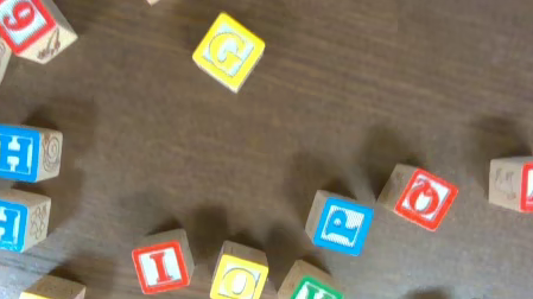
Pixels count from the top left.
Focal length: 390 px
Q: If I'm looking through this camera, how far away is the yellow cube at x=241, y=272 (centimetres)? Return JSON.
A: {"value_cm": 23.9}
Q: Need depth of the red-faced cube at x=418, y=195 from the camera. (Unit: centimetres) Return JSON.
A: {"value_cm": 23.1}
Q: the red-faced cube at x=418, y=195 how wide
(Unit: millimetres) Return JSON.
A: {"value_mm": 39}
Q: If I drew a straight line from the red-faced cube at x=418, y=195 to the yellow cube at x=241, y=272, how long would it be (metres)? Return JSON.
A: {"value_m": 0.117}
